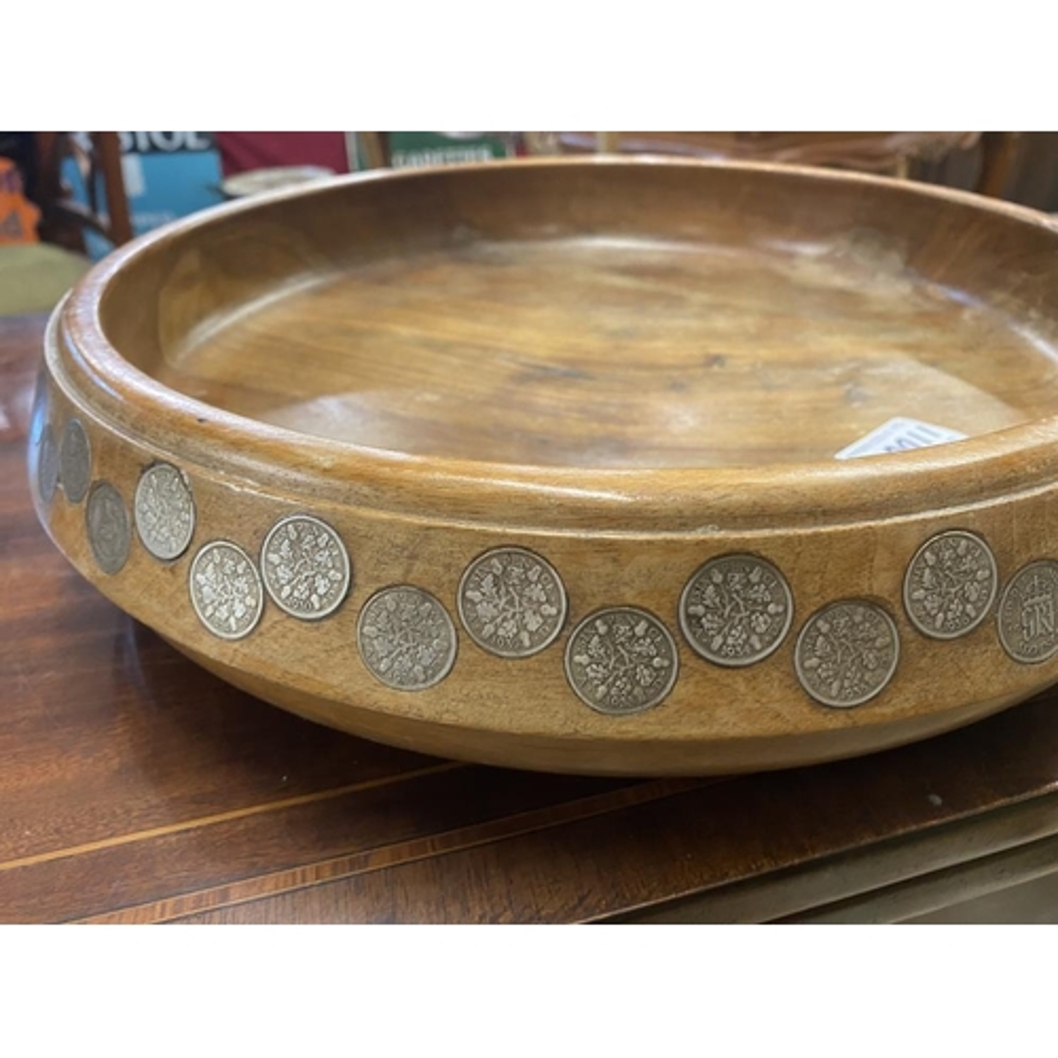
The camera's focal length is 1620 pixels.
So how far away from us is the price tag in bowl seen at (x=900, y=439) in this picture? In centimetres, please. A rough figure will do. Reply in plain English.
From where the picture was taken, the price tag in bowl seen at (x=900, y=439) is about 38 cm away.

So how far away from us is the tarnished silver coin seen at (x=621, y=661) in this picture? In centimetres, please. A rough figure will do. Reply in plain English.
From where the picture was taken, the tarnished silver coin seen at (x=621, y=661) is about 27 cm away.

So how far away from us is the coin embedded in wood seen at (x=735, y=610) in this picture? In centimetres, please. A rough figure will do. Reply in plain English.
From where the picture was taken, the coin embedded in wood seen at (x=735, y=610) is about 27 cm away.

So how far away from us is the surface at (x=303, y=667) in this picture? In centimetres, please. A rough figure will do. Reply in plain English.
From where the picture was taken, the surface at (x=303, y=667) is about 28 cm away.

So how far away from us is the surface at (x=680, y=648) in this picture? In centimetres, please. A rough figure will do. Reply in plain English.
From where the picture was taken, the surface at (x=680, y=648) is about 27 cm away.

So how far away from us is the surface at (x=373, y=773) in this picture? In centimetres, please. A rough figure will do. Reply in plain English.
From where the picture was taken, the surface at (x=373, y=773) is about 32 cm away.

